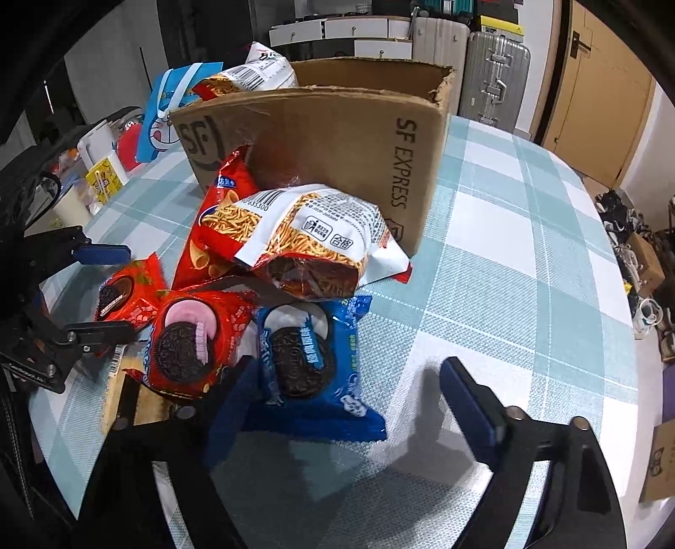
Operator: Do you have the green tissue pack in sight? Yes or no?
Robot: no
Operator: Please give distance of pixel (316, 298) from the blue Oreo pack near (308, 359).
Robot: about 2.6cm
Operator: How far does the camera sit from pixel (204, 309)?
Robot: about 11.3cm
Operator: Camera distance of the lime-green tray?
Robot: not in this picture
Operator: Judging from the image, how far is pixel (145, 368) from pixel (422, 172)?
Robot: about 15.2cm
